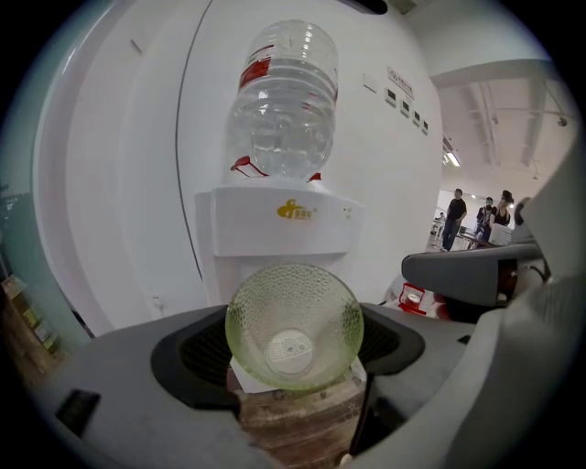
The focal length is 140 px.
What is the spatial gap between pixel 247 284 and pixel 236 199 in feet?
0.436

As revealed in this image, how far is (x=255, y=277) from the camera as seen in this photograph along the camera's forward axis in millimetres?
95

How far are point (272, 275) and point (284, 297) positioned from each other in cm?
1.9

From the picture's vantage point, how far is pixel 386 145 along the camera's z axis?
0.554 meters

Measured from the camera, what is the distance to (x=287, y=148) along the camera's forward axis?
0.243 metres

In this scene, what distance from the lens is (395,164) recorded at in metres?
0.602

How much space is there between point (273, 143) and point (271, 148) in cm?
1.1

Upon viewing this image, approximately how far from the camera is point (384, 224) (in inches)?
27.33

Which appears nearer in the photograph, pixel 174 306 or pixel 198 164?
pixel 198 164

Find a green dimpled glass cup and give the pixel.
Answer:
(294, 325)

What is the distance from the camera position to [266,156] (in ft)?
0.805

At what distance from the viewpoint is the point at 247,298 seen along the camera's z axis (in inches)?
3.48

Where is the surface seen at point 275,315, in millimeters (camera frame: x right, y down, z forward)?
(-14, 62, 97)

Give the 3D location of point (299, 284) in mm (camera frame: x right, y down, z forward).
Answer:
(4, 37, 100)

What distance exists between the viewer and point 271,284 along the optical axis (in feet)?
0.318

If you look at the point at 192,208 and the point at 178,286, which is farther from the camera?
the point at 178,286

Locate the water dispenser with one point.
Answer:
(278, 224)

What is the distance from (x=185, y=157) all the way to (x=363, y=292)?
112.6 cm

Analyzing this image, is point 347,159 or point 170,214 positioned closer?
point 170,214
